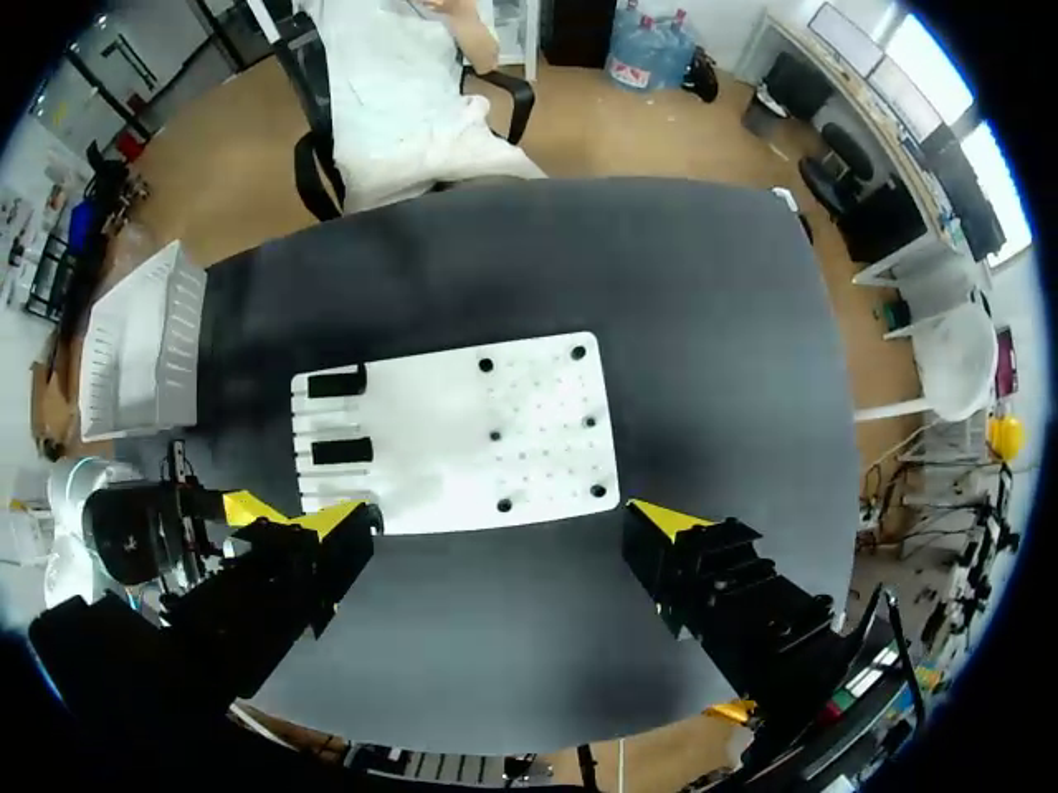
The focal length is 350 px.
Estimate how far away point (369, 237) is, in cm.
33.4
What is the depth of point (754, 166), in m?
1.21
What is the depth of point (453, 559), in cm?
28.5
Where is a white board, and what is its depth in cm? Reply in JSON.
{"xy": [498, 446], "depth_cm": 29.4}
